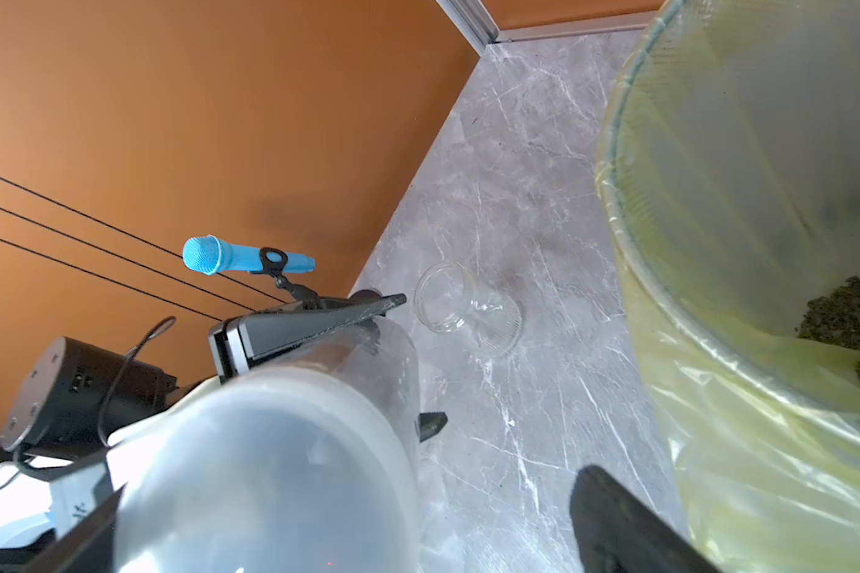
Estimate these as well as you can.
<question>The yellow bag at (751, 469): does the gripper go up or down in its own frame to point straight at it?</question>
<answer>Go down.</answer>
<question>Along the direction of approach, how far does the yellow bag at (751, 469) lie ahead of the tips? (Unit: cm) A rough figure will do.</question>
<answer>Estimated 3 cm.</answer>
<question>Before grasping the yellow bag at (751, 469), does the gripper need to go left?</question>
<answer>no</answer>
